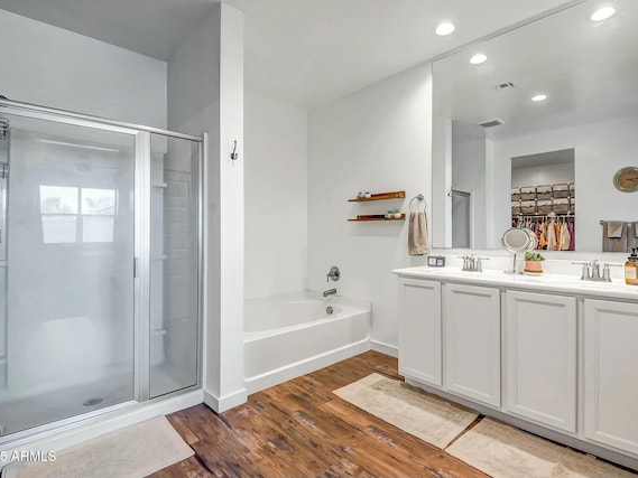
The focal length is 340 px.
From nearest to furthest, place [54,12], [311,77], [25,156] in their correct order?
[25,156]
[54,12]
[311,77]

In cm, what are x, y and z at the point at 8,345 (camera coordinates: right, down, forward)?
(-174, 60, 199)

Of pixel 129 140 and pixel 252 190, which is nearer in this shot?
pixel 129 140

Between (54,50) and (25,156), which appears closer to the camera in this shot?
(25,156)

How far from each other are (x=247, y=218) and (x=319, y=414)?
7.24 feet

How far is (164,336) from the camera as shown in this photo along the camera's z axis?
8.02 feet

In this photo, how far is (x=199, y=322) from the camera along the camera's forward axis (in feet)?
8.17

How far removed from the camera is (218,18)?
2343mm

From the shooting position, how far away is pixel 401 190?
321 cm

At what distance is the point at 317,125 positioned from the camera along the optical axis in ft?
13.4

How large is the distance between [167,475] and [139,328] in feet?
3.08

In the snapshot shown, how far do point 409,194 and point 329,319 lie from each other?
1404 millimetres

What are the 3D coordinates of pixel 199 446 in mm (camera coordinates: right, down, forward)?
(-671, 1169, 1941)

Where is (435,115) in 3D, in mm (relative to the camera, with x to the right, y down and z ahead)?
(1034, -1088, 2945)

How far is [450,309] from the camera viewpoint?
2273mm

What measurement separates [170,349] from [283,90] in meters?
2.76

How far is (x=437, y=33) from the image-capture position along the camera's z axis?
255cm

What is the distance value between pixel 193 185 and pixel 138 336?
110cm

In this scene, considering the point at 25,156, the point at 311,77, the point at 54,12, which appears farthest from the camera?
the point at 311,77

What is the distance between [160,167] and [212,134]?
1.39 ft

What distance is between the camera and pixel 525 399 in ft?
6.28

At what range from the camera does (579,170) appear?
217cm

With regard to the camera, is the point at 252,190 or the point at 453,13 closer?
the point at 453,13
